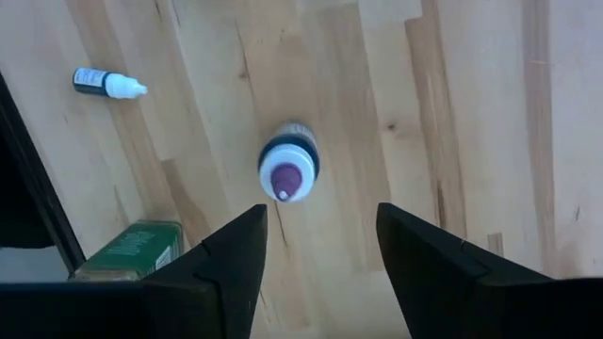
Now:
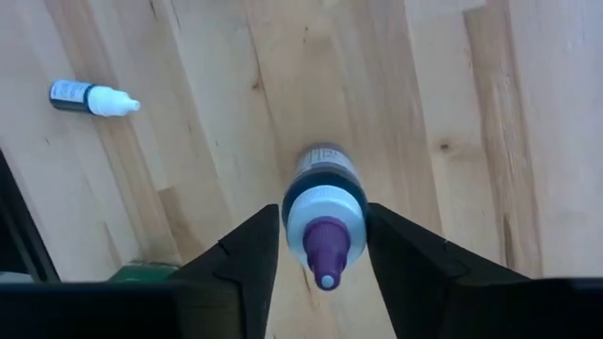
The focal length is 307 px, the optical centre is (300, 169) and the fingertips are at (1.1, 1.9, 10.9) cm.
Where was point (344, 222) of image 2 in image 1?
[300, 168]
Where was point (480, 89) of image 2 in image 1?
[418, 82]
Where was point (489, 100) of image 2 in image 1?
[425, 91]
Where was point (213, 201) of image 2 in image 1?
[206, 169]
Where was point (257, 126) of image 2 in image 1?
[243, 107]
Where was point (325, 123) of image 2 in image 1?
[297, 105]
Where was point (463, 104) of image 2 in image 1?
[405, 94]
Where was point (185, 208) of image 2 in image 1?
[183, 176]
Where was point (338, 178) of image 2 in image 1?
[302, 139]
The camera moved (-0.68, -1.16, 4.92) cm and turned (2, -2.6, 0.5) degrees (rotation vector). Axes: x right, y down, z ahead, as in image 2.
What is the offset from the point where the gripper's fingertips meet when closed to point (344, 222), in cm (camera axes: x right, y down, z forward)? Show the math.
Match in image 1: (300, 168)
Lens distortion: small
With the camera's turn undone = (300, 168) rotated by (-2, 2.6, -0.5) degrees = (314, 179)
Parallax in y = 179 − 222 = -43 px
Pixels from centre = 179 − 169 = 10 px
Depth = (focal length × move down − pixels from centre × move ahead) / parallax = (307 × (-1.16) − 10 × 4.92) / (-43) = (-356.12 − 49.2) / (-43) = -405.32 / (-43) = 9.4 cm
Right of the camera = (x − centre x) × depth / focal length = (344 − 300) × 9.4 / 307 = 1.3 cm
Down from the camera = (y − centre y) × depth / focal length = (222 − 169) × 9.4 / 307 = 1.6 cm
From the fingertips = (right, down, depth) − fingertips = (1.3, 1.6, 9.4) − (1.1, 1.9, 10.9) = (0.2, -0.3, -1.5) cm
Would the fingertips close on that exact spot? yes
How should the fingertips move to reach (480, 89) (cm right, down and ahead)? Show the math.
Match in image 1: (418, 82)
Lens distortion: small
With the camera's turn undone = (418, 82) rotated by (-2, 2.6, -0.5) degrees = (432, 91)
Parallax in x = 432 − 480 = -48 px
Pixels from centre = 432 − 300 = 132 px
Depth = (focal length × move right − pixels from centre × move ahead) / parallax = (307 × (-0.68) − 132 × 4.92) / (-48) = (-208.76 − 649.44) / (-48) = -858.2 / (-48) = 17.9 cm
Right of the camera ≈ 10.7 cm
Down from the camera ≈ -4.7 cm
From the fingertips = (right, down, depth) − fingertips = (10.7, -4.7, 17.9) − (1.1, 1.9, 10.9) = (9.6, -6.6, 7.0) cm
Would the fingertips close on that exact spot? no
